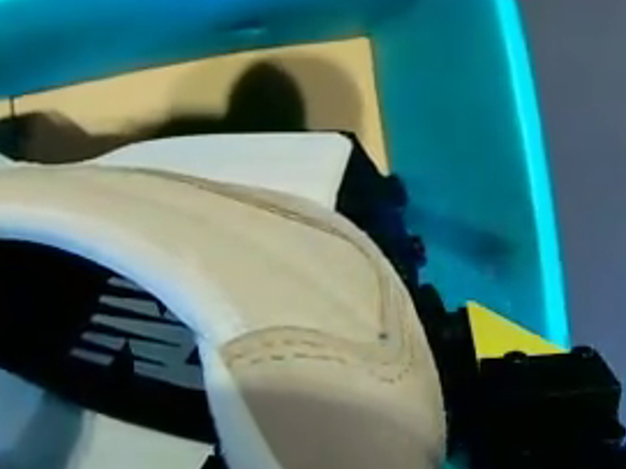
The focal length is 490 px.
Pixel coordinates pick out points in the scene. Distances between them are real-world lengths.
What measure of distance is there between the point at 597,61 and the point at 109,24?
0.33 metres

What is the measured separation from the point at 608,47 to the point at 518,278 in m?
0.25

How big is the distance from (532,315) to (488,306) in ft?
0.11

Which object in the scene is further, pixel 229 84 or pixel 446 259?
pixel 229 84

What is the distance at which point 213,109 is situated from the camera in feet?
0.82

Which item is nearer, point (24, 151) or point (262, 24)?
point (262, 24)

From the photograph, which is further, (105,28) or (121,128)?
(121,128)

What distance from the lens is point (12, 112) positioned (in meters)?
0.23

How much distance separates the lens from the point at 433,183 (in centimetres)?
21.8

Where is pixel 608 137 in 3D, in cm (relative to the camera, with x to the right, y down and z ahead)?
(22.0, -6.6, 31.0)

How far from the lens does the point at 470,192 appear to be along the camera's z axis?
184 millimetres

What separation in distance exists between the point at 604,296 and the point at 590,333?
0.03 meters

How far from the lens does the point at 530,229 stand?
0.488 feet

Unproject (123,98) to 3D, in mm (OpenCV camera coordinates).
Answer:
(-104, -66, 241)

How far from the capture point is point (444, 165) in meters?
0.20

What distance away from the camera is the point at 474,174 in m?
0.18

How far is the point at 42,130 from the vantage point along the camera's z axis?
9.31 inches
